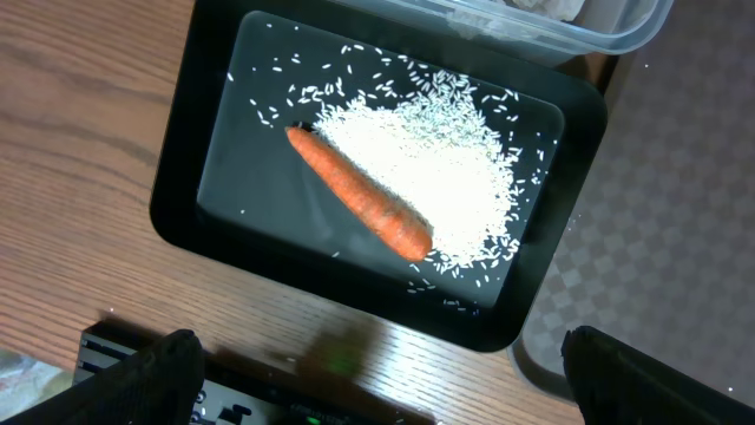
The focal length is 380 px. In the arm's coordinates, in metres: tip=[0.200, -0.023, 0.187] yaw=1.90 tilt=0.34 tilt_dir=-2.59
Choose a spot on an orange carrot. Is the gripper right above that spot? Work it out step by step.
Orange carrot: at (386, 217)
Where the gripper would land: (397, 231)
Error right in the picture ~ -0.008 m
Error up in the picture ~ 0.008 m
Picture right, in the arm's axes = (cos(yaw), sin(yaw)) = (cos(1.90), sin(1.90)) = (-0.323, 0.946)
Picture up, in the arm's axes = (-sin(yaw), cos(yaw)) = (-0.946, -0.323)
Move = error right * picture right + error up * picture up = -0.008 * (-0.323, 0.946) + 0.008 * (-0.946, -0.323) = (-0.005, -0.010) m
Goal = tip + move = (0.200, -0.023) + (-0.005, -0.010) = (0.195, -0.033) m
Distance to move = sqrt((-0.005)**2 + (-0.010)**2) = 0.011 m
Lined up (within 0.02 m)? 0.011 < 0.02, so yes
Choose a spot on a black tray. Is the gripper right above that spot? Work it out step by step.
Black tray: at (231, 170)
Where the gripper would land: (397, 231)
Error right in the picture ~ -0.130 m
Error up in the picture ~ 0.039 m
Picture right, in the arm's axes = (cos(yaw), sin(yaw)) = (cos(1.90), sin(1.90)) = (-0.323, 0.946)
Picture up, in the arm's axes = (-sin(yaw), cos(yaw)) = (-0.946, -0.323)
Move = error right * picture right + error up * picture up = -0.130 * (-0.323, 0.946) + 0.039 * (-0.946, -0.323) = (0.005, -0.136) m
Goal = tip + move = (0.200, -0.023) + (0.005, -0.136) = (0.205, -0.159) m
Distance to move = sqrt(0.005**2 + (-0.136)**2) = 0.136 m
Lined up (within 0.02 m)? 0.136 >= 0.02, so no
